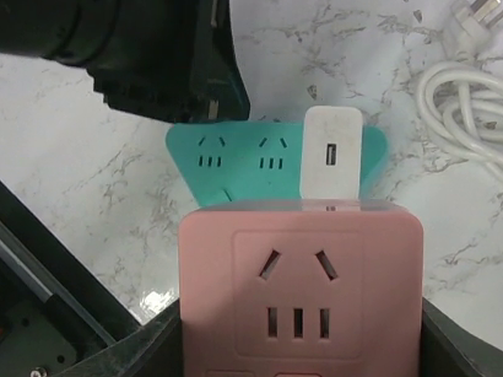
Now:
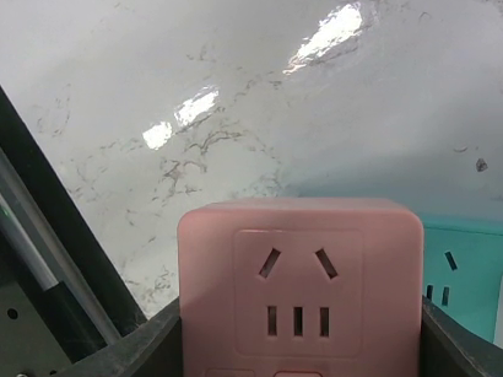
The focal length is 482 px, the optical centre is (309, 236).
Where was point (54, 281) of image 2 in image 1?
[50, 294]
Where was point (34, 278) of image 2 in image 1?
[35, 294]
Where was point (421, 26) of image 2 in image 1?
hidden
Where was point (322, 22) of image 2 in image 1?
hidden
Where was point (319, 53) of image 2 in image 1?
hidden
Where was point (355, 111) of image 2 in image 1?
hidden
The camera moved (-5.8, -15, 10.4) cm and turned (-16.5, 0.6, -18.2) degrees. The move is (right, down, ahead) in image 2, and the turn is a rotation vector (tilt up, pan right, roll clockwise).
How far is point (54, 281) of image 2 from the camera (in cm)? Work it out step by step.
In image 1: (50, 294)
Lens distortion: small
With the camera's turn undone = (50, 294) rotated by (16.5, -0.6, 18.2) degrees = (52, 68)
Disparity in y = 68 - 281 = -213 px
Pixels from centre = 68 - 236 = -168 px
Depth = (focal length * move down - pixels from centre * move ahead) / disparity = (482 * (-15) - (-168) * 10.4) / (-213) = (-7230 - (-1747.2)) / (-213) = -5482.8 / (-213) = 25.7 cm
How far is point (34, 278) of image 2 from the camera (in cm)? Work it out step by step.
In image 1: (35, 294)
Lens distortion: small
With the camera's turn undone = (35, 294) rotated by (16.5, -0.6, 18.2) degrees = (37, 63)
Disparity in y = 63 - 278 = -215 px
Pixels from centre = 63 - 236 = -173 px
Depth = (focal length * move down - pixels from centre * move ahead) / disparity = (482 * (-15) - (-173) * 10.4) / (-215) = (-7230 - (-1799.2)) / (-215) = -5430.8 / (-215) = 25.3 cm
